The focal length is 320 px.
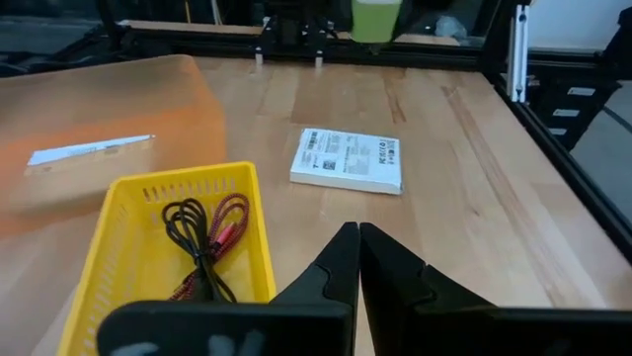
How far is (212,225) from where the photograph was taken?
27.1 centimetres

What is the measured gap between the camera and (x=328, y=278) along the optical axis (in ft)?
0.219

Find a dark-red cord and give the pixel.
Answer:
(243, 222)

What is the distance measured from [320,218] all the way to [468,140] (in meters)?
0.243

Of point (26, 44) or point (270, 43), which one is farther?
point (26, 44)

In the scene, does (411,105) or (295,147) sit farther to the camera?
(411,105)

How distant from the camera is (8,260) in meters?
0.262

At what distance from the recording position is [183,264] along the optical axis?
0.865ft

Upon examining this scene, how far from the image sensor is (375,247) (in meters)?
0.084

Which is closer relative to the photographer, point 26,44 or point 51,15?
point 26,44

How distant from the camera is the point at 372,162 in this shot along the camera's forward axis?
354 millimetres

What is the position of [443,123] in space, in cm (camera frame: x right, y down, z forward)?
(17.7, -8.2, 45.1)

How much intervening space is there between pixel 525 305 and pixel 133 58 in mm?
582

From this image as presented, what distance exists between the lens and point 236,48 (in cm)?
57.9

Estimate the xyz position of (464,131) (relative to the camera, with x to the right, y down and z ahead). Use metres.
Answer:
(0.202, -0.070, 0.441)

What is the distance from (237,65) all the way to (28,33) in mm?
3700

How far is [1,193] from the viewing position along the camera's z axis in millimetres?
285

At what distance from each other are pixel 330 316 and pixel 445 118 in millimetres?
478
